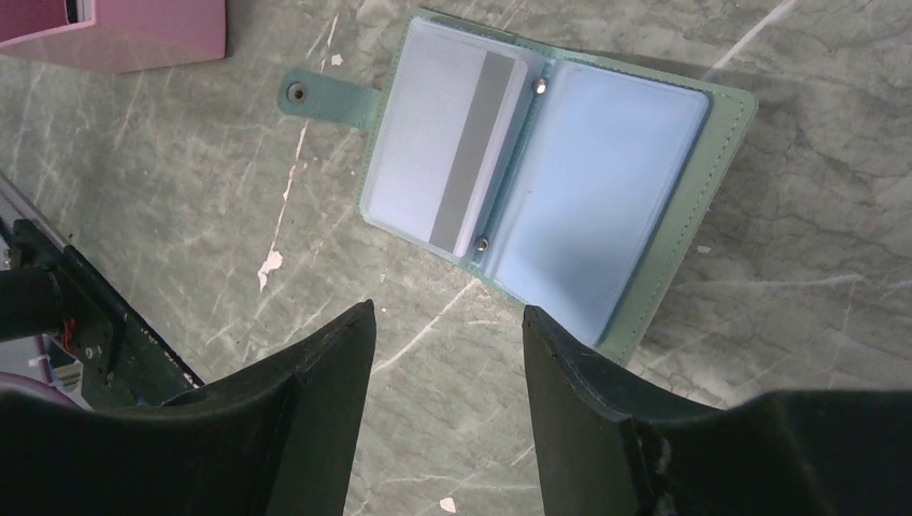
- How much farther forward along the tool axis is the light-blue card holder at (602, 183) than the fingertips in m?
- Approx. 0.046 metres
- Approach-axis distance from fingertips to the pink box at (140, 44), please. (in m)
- Approx. 0.179 metres
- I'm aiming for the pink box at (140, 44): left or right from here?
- Left
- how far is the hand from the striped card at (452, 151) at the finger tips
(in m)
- Approx. 0.083 metres
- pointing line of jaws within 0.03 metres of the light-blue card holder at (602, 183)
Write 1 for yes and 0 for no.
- 0
